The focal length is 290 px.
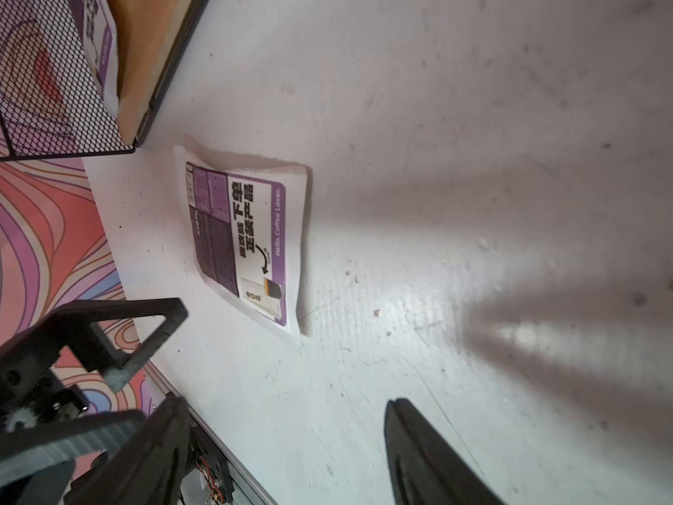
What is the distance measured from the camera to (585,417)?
0.328 feet

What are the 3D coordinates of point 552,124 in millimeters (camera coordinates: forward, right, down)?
(83, 54, -30)

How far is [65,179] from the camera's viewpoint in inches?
19.87

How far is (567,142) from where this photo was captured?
0.083 metres

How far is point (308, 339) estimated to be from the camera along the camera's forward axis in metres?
0.173

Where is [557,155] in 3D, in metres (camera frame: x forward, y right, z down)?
(0.085, 0.056, -0.023)

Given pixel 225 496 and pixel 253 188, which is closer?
pixel 253 188

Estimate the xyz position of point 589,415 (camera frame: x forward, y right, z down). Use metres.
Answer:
(0.099, 0.073, 0.045)

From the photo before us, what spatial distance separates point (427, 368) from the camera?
13.0 centimetres

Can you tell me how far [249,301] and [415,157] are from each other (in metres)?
0.146

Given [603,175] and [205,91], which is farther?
[205,91]

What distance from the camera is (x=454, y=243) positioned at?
10.8 centimetres

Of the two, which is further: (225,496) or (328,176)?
(225,496)

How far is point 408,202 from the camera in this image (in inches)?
4.43

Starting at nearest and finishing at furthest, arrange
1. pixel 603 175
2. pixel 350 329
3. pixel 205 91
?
pixel 603 175 < pixel 350 329 < pixel 205 91

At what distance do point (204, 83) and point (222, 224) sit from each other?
0.083 metres

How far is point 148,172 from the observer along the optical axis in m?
0.273

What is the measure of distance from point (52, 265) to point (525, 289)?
0.728 m

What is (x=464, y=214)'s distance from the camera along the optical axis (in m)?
0.102

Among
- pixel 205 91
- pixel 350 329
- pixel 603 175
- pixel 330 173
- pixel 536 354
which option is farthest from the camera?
pixel 205 91

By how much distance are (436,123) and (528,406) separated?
0.092 metres

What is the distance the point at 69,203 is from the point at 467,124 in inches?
27.94
